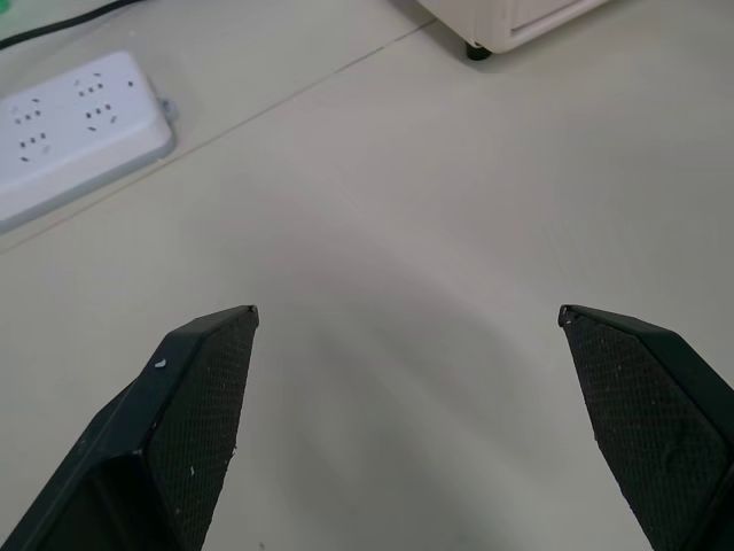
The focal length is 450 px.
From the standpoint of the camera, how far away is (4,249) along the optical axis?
0.257 meters

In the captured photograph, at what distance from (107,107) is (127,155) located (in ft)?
0.110

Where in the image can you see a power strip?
[69, 132]

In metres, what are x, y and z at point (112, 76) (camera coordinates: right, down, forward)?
(-0.165, -0.131, 0.291)

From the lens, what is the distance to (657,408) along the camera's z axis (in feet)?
0.226

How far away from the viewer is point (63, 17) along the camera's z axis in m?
0.370

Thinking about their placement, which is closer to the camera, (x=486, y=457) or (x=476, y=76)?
(x=486, y=457)

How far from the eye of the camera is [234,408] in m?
0.088

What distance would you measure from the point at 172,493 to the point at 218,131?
262 mm

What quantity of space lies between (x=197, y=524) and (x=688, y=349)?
0.082 metres

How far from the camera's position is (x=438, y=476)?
149mm

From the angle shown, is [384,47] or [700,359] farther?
[384,47]

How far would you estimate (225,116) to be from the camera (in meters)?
0.290

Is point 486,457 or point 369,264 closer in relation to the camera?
point 486,457

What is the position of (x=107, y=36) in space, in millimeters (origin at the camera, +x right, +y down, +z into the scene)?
(-204, -190, 351)

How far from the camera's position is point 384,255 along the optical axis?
217 mm

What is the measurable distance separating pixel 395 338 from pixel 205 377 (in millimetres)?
122

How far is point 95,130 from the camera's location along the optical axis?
0.271 metres
